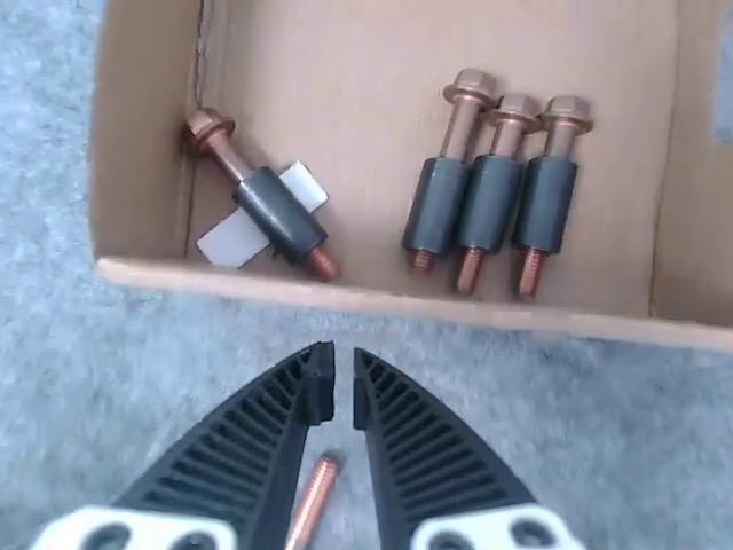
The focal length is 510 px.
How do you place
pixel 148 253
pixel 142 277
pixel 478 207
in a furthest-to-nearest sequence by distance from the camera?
pixel 478 207 → pixel 148 253 → pixel 142 277

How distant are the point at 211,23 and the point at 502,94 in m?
0.115

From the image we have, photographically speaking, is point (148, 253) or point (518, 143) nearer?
point (148, 253)

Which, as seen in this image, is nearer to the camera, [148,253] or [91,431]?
[148,253]

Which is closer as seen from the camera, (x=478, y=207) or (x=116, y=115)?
(x=116, y=115)

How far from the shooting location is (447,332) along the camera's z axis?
203 millimetres

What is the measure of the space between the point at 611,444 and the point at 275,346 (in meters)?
0.138

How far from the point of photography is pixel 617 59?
0.206 metres

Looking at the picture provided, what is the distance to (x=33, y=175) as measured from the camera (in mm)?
197

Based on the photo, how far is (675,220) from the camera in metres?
0.196

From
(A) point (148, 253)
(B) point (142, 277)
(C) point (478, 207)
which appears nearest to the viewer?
(B) point (142, 277)

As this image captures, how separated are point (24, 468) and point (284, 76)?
0.180m

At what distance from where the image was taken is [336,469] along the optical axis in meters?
0.200

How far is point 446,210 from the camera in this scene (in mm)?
191

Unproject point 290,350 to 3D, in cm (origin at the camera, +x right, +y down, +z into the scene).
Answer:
(-3.4, 2.9, 20.1)

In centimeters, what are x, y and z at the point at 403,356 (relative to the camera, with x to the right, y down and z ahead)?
(1.0, 3.2, 20.2)

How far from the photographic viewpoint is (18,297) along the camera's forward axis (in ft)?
0.644

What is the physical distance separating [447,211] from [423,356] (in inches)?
2.26

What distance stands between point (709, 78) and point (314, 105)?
5.74 inches

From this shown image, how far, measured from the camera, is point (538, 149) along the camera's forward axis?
0.656ft

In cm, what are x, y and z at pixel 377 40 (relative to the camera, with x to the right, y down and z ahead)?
(0.0, -9.1, 20.2)

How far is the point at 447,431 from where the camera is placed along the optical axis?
0.335 ft

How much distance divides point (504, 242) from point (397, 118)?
64 millimetres
